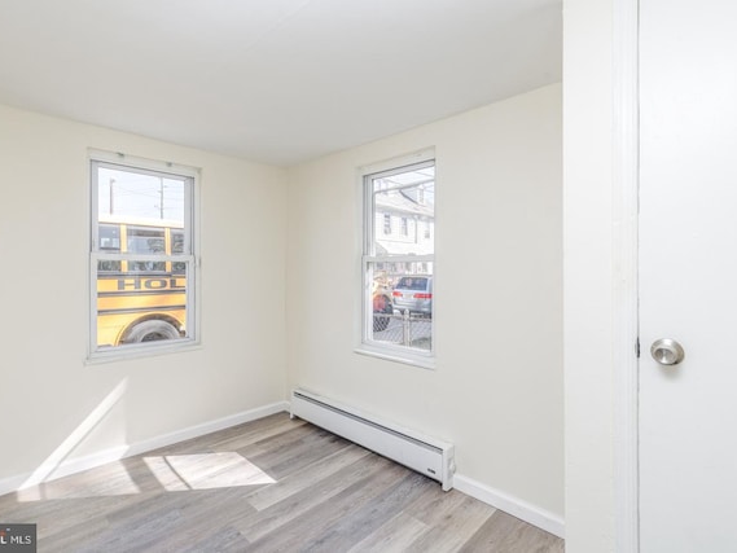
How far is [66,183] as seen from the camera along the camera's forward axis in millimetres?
2521

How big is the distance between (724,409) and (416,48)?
176 centimetres

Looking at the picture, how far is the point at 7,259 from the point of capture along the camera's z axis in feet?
7.56

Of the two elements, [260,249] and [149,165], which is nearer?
[149,165]

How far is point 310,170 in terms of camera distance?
139 inches

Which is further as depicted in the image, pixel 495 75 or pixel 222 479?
pixel 222 479

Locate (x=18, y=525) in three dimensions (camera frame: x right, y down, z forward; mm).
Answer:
(-1891, 1344, 2013)

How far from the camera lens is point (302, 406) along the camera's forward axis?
11.3ft

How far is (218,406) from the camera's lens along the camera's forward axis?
331 centimetres

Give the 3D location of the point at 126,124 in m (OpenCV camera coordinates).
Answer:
(-1.69, -1.06, 2.62)

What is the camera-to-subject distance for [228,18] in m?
1.52

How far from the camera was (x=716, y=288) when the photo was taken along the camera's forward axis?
3.75 ft

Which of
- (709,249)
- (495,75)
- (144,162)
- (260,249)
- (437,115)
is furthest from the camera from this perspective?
(260,249)

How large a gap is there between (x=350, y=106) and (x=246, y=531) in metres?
2.50

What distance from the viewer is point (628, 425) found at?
49.2 inches

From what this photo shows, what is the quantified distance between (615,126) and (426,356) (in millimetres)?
1865

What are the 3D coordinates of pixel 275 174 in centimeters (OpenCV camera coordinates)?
(-92, -100, 370)

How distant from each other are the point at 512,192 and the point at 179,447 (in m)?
3.04

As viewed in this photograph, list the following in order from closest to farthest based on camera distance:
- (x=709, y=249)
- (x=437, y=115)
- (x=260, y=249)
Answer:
1. (x=709, y=249)
2. (x=437, y=115)
3. (x=260, y=249)

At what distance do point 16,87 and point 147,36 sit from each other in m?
1.07

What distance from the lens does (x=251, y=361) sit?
3.55 metres

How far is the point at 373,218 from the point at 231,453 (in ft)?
7.07
